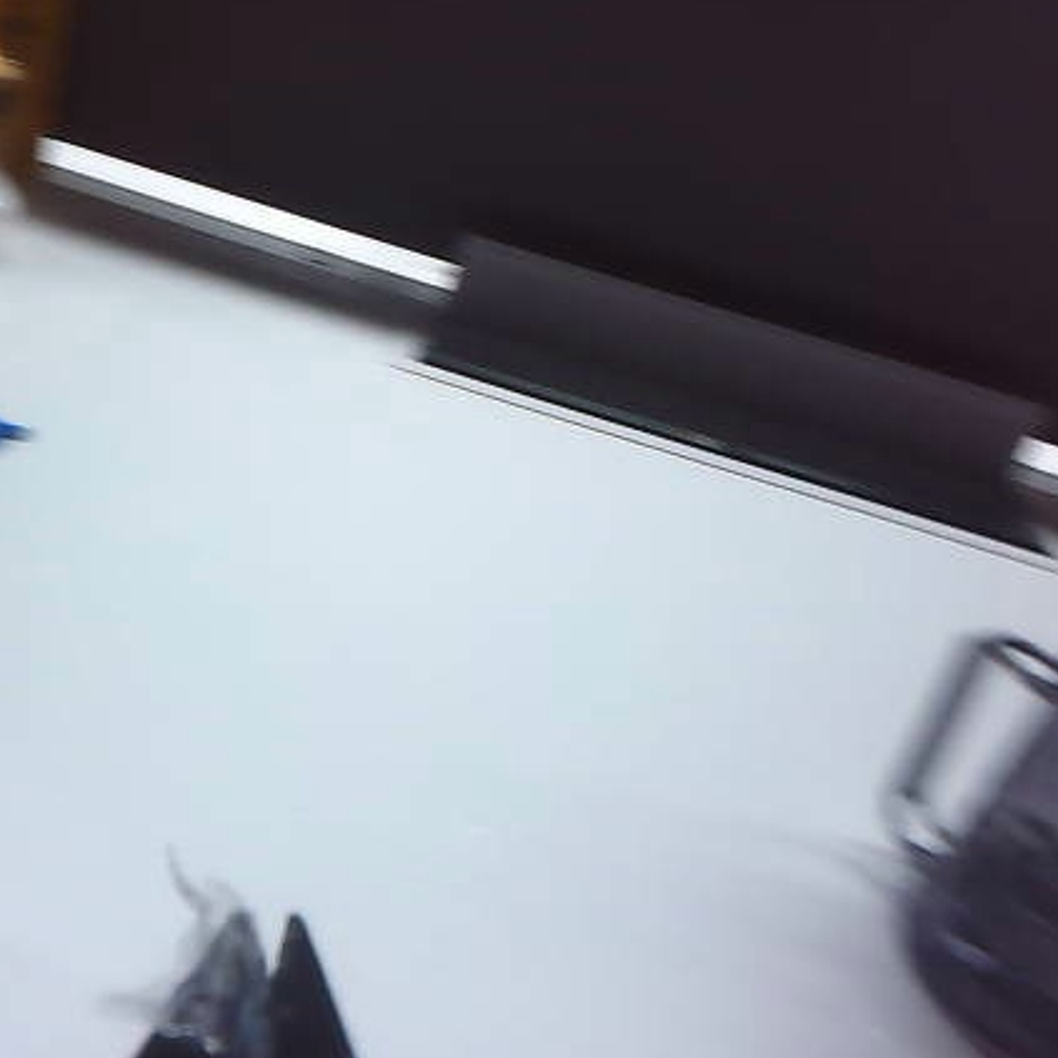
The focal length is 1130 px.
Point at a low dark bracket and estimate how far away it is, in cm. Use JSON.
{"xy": [726, 378], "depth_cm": 69.9}
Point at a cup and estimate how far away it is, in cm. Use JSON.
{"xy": [1046, 881], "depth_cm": 29.3}
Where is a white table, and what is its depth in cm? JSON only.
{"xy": [298, 654], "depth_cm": 39.0}
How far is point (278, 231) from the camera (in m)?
0.76
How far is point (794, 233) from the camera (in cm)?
69.5
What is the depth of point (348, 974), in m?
0.28
